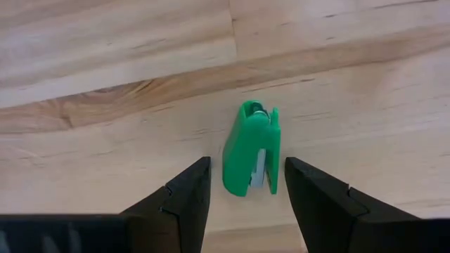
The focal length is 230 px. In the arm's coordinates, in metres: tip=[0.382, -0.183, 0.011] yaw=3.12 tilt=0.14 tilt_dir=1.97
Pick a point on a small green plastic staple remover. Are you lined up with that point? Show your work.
Small green plastic staple remover: at (250, 155)
Spot straight below the gripper: (247, 168)
Offset right in the picture ~ -0.002 m
Offset up in the picture ~ 0.017 m
Picture right, in the arm's axes = (cos(yaw), sin(yaw)) = (cos(3.12), sin(3.12)) = (-1.000, 0.022)
Picture up, in the arm's axes = (-sin(yaw), cos(yaw)) = (-0.022, -1.000)
Move = offset right * picture right + offset up * picture up = -0.002 * (-1.000, 0.022) + 0.017 * (-0.022, -1.000) = (0.002, -0.017) m
New position = tip + move = (0.382, -0.183) + (0.002, -0.017) = (0.384, -0.200) m
Length of the move = sqrt(0.002**2 + (-0.017)**2) = 0.017 m
Lined up (within 0.02 m)? 0.017 < 0.02, so yes
